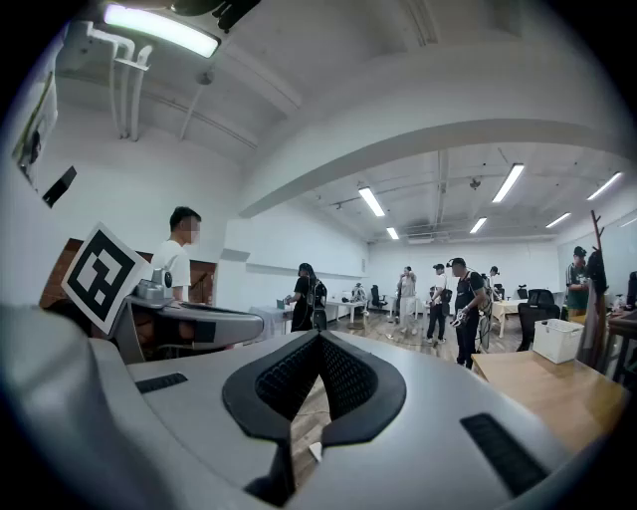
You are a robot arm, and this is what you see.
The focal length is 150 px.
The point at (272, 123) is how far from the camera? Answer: approx. 1.60 m
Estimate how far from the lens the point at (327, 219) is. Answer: approx. 3.95 m
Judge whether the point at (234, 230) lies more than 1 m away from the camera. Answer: yes
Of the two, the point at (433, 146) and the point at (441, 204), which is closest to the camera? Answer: the point at (433, 146)
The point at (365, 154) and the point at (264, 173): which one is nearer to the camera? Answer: the point at (365, 154)
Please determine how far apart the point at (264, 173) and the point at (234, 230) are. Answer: approx. 0.84 m
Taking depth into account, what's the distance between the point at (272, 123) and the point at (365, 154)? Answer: approx. 1.65 m
